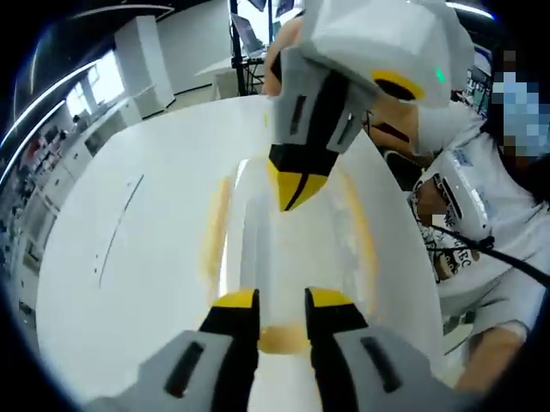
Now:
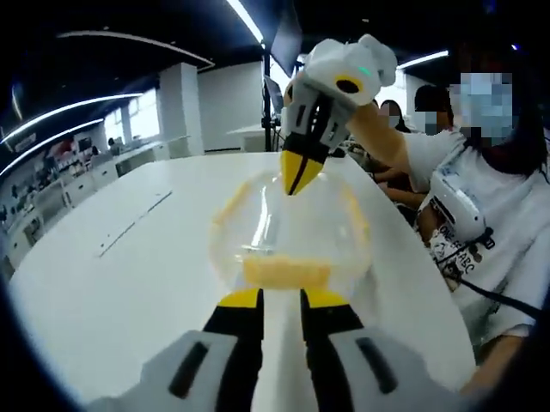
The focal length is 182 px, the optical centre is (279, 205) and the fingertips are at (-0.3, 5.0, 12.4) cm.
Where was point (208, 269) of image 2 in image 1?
[198, 272]
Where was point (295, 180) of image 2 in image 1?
[291, 200]
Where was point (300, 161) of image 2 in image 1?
[298, 180]
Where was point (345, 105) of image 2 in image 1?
[367, 88]
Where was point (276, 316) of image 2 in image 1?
[272, 314]
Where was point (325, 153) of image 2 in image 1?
[332, 161]
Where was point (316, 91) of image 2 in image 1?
[325, 69]
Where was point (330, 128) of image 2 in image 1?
[342, 126]
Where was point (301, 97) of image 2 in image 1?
[298, 81]
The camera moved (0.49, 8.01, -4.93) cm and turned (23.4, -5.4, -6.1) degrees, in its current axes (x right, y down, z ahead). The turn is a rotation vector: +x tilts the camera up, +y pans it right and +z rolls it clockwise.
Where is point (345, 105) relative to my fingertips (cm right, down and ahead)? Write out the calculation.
Match in image 1: (367, 88)
Lens distortion: large, but it mostly cancels out here
Corrected for the turn = (367, 88) rotated by (-23.4, 5.4, 6.1) degrees = (382, 181)
Disparity in y = 181 - 105 = 76 px
Pixels from centre = 181 - 205 = -24 px
Depth = (focal length * move down - pixels from centre * move ahead) / disparity = (182 * 8.01 - (-24) * (-4.93)) / 76 = (1457.82 - 118.32) / 76 = 1339.5 / 76 = 17.6 cm
Right of the camera ~ 7.5 cm
Down from the camera ~ -11.6 cm
Offset = (right, down, depth) - fingertips = (7.5, -11.6, 17.6) - (-0.3, 5.0, 12.4) = (7.8, -16.6, 5.2) cm
Between the fingers? no
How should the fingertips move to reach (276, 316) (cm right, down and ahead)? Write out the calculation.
Match in image 1: (272, 314)
Lens distortion: too large to triangulate
Estimated depth ~ 15.7 cm
Right of the camera ~ -0.4 cm
Down from the camera ~ 11.0 cm
Offset = (right, down, depth) - fingertips = (-0.4, 11.0, 15.7) - (-0.3, 5.0, 12.4) = (-0.1, 6.0, 3.3) cm
Between the fingers? no
